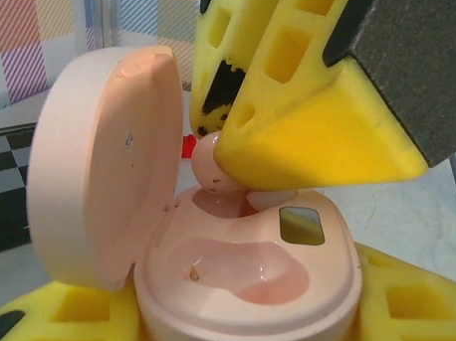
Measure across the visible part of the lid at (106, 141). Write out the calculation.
Physical size ≈ 3.7 cm
Opposite edges: (87, 285), (120, 48)
Size in the image = √((120 - 87)² + (285 - 48)²) = 239 px
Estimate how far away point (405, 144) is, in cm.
6.7
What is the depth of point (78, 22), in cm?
79.5
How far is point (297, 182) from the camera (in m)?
0.08
